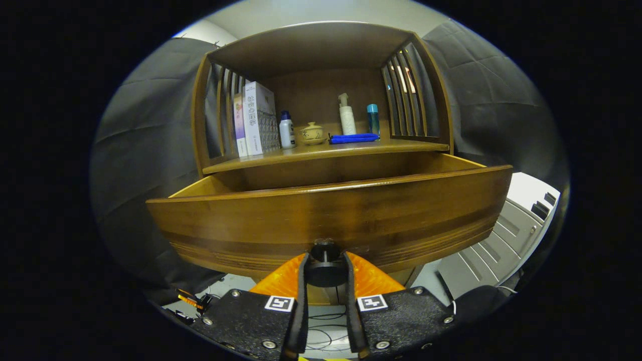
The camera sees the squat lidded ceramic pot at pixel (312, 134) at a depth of 0.473 m.
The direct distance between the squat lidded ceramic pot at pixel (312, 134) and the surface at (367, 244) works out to 0.412 m.
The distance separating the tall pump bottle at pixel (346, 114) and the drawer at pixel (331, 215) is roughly 0.457 m.
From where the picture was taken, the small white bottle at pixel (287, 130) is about 0.461 m away.
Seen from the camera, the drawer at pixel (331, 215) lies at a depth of 0.144 m.
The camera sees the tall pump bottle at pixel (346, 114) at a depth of 0.483 m.
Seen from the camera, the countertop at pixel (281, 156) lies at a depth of 0.276 m.
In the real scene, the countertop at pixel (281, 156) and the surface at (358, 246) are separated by 0.209 m, point to point.
